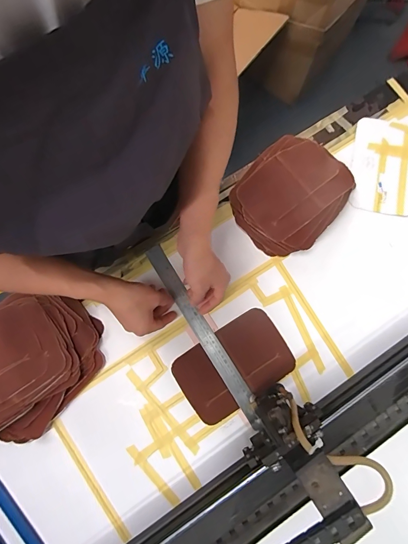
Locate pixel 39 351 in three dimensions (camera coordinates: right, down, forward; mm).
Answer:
(-259, 125, 525)

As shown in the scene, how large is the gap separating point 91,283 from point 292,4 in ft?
3.715

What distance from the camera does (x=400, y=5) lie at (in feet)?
4.733

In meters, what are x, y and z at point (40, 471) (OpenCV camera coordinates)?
(-0.277, 0.337, 0.563)

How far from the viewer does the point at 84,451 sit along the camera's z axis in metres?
0.548

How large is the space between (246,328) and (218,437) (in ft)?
0.624

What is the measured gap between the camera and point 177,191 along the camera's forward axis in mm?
511

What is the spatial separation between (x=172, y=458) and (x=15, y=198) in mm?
472

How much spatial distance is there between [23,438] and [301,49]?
1412 millimetres

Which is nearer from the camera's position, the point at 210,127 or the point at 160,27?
the point at 160,27

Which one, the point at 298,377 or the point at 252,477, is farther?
the point at 298,377

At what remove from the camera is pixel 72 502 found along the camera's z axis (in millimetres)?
564

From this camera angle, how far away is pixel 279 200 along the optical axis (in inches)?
23.24

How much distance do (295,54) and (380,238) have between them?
3.101 feet

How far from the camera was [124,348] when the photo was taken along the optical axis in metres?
0.588

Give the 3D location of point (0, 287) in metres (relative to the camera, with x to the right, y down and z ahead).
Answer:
(-0.259, 0.020, 0.424)

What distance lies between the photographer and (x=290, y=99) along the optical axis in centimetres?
139.1

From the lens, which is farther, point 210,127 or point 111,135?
point 210,127

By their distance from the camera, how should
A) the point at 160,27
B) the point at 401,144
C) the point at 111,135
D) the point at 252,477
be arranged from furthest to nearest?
the point at 401,144 > the point at 252,477 > the point at 111,135 > the point at 160,27

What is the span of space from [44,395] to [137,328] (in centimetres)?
18.0

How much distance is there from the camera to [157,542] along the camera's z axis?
397 millimetres

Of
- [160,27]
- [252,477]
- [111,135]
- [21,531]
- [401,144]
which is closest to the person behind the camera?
[160,27]

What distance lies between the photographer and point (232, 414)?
1.887 ft
